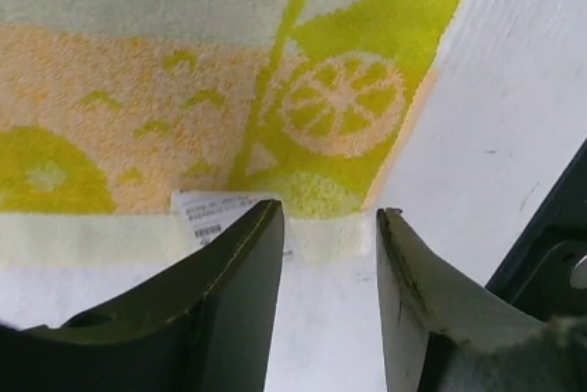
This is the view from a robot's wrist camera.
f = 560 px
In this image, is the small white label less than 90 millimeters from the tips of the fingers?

yes

